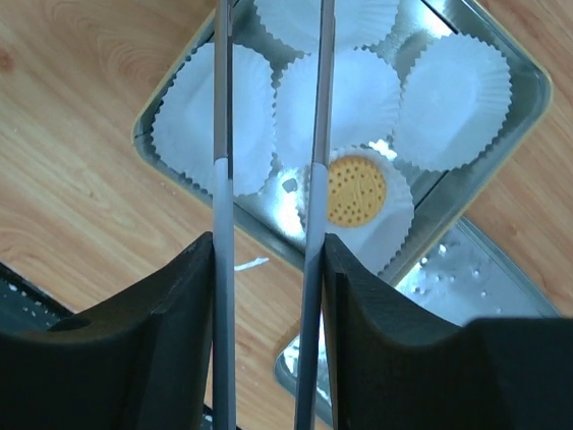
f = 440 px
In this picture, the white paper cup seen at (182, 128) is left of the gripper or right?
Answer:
left
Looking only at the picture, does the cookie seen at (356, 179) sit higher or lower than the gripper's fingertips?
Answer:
Higher
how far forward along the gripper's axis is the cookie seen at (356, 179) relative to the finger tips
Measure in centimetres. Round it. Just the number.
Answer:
11
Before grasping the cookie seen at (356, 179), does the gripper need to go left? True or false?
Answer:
False
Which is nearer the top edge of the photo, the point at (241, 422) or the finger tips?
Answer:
The finger tips
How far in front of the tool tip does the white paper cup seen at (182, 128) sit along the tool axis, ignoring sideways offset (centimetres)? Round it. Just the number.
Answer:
12
